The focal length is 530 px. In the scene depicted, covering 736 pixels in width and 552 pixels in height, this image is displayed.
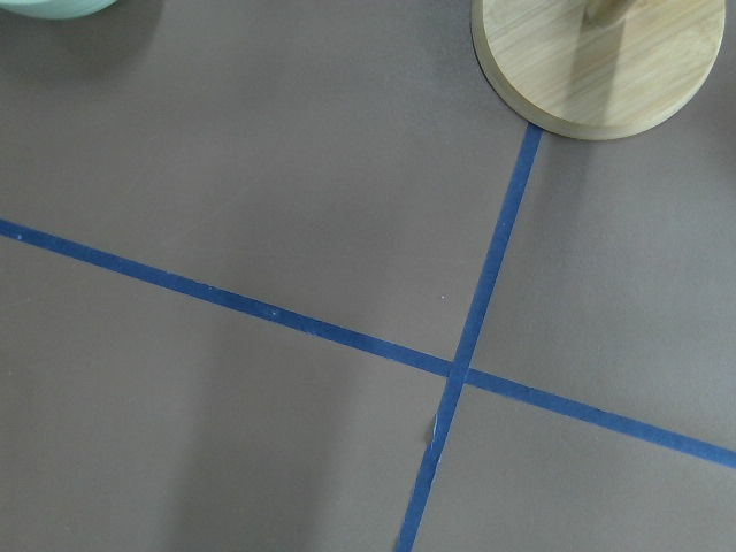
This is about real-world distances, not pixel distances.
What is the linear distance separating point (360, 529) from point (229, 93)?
281 mm

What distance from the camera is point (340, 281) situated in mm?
328

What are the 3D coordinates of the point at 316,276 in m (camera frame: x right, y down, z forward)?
(-0.032, 0.001, 0.328)

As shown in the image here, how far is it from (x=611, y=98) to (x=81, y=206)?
33.0 centimetres

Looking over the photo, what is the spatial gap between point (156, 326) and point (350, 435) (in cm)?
13.7

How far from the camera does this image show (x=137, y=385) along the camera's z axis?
33.0 centimetres

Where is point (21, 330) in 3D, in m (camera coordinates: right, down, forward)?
(-0.219, 0.035, 0.333)

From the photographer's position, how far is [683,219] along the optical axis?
322 mm

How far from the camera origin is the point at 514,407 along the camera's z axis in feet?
1.056

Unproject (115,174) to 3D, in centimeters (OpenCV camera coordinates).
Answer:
(-16.0, -6.3, 33.4)

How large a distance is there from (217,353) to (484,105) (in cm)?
22.5

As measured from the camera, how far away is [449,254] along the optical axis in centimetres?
32.6

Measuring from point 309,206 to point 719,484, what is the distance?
11.76 inches

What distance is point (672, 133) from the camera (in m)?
0.324

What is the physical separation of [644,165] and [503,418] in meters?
0.177

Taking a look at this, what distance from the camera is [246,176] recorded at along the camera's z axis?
13.06 inches

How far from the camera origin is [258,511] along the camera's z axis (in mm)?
325

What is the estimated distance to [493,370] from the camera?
323 mm
